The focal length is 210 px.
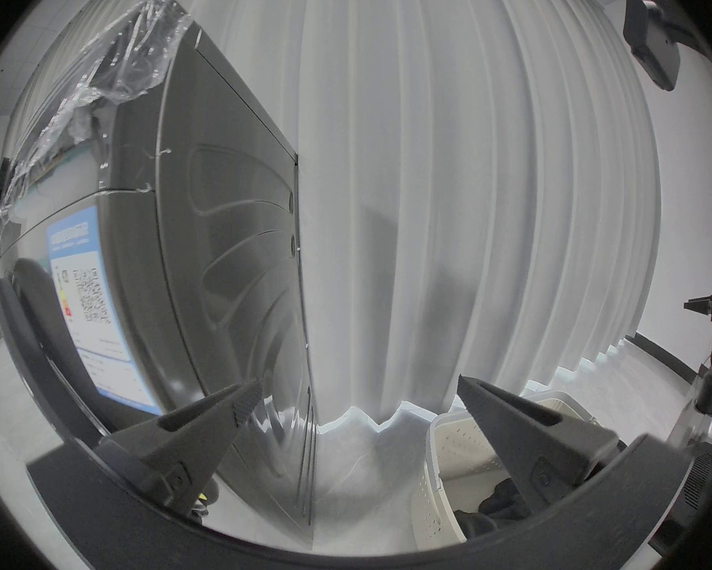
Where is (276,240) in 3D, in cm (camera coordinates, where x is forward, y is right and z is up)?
(28.8, -11.6, 6.5)

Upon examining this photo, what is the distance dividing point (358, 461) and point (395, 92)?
3.321 ft

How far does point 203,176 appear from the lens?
109mm

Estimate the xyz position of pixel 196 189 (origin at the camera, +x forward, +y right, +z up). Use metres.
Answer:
(0.104, -0.101, 0.060)

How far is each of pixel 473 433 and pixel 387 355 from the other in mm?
297

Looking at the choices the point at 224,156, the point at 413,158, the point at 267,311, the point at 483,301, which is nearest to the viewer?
the point at 224,156

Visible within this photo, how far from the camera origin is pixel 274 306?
281mm

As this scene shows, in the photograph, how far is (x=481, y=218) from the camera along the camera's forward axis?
45.8 centimetres

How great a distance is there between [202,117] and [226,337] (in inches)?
6.36

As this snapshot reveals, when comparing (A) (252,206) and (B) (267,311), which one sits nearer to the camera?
(A) (252,206)

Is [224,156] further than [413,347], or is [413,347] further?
[413,347]

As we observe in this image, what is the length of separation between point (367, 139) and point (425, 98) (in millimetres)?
189

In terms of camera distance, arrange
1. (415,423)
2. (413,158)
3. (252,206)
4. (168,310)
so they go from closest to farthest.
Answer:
(168,310) → (252,206) → (413,158) → (415,423)

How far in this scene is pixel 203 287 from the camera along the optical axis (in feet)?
0.39

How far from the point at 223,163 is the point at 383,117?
42.3cm

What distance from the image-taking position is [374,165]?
17.61 inches

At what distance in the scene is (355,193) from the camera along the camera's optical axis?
1.628 feet

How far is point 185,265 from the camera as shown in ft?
0.33

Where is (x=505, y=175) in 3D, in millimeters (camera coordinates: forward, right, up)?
(472, 432, 310)

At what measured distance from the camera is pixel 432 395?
67.8 cm

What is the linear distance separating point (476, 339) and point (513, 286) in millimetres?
209

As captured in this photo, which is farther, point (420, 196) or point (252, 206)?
point (420, 196)

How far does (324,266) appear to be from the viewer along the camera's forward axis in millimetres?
499
